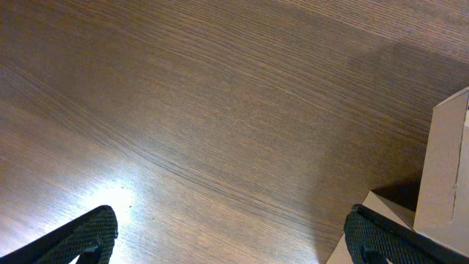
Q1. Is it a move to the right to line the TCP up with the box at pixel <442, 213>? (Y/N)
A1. Y

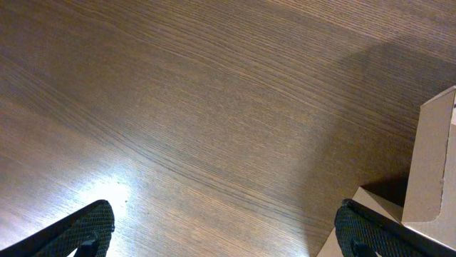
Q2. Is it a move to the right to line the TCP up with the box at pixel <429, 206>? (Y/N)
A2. Y

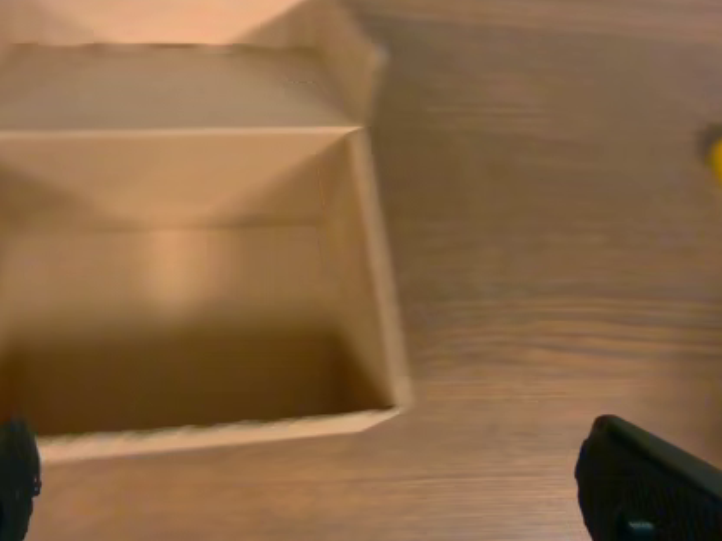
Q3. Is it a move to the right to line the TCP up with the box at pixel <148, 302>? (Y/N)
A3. N

